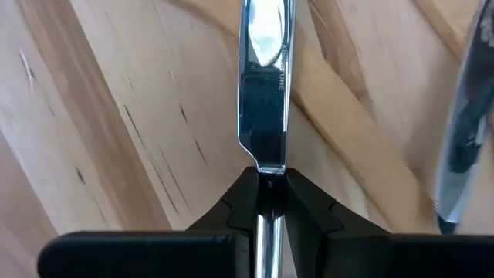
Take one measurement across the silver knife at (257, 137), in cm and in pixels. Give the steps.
Physical span ~ 1.8 cm
Endpoints: (238, 137), (285, 139)
Span in pixels = sqrt((285 - 238)**2 + (139 - 137)**2) = 47 px
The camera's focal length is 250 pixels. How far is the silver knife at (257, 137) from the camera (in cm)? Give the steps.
Depth = focal length * physical span / span in pixels = 250 * 1.8 / 47 = 9.6 cm
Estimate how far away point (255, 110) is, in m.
0.10
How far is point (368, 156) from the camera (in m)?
0.11
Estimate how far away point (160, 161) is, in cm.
10.5
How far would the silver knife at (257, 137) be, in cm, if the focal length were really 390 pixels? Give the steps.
Depth = focal length * physical span / span in pixels = 390 * 1.8 / 47 = 14.9 cm
